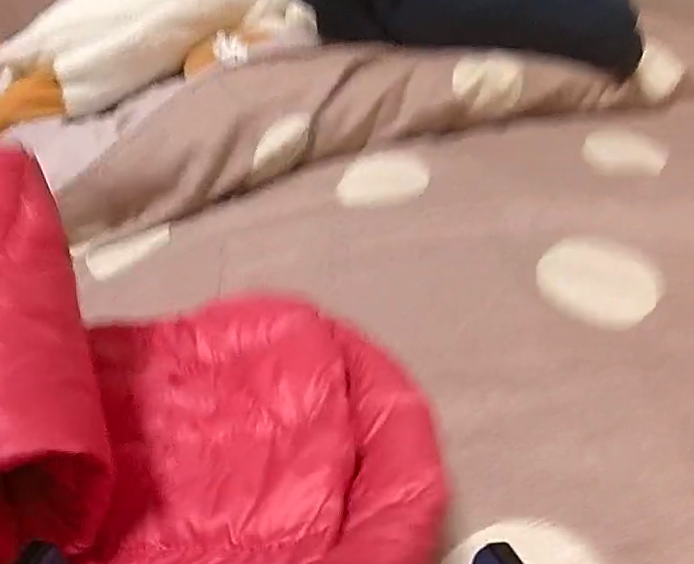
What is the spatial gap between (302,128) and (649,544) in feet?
1.145

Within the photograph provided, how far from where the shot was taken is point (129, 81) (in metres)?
0.541

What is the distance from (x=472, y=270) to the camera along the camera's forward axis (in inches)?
11.16

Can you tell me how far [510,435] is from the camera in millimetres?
195

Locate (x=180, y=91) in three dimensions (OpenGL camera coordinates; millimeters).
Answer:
(-125, 156, -402)

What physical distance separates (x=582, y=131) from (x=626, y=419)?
0.299 meters

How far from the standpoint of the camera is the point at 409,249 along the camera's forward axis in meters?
0.310

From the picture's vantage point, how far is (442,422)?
0.675ft

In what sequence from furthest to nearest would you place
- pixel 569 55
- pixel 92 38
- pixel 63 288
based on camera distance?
pixel 92 38
pixel 569 55
pixel 63 288

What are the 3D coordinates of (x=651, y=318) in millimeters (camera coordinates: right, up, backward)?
(146, -10, -232)

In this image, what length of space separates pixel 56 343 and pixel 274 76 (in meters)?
0.330

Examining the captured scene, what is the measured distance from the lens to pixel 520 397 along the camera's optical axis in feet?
0.684

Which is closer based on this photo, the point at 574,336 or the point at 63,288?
the point at 63,288

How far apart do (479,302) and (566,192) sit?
0.132m

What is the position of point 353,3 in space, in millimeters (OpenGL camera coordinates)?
(13, 249, -440)

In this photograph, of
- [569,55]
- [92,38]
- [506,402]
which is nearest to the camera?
[506,402]

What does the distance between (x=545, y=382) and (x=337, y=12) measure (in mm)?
375

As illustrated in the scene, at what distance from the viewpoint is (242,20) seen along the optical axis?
1.790ft

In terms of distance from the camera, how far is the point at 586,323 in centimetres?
23.6

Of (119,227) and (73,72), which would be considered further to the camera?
(73,72)

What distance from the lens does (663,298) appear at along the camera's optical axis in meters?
0.242

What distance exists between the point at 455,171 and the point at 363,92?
98mm

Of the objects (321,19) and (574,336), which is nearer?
(574,336)
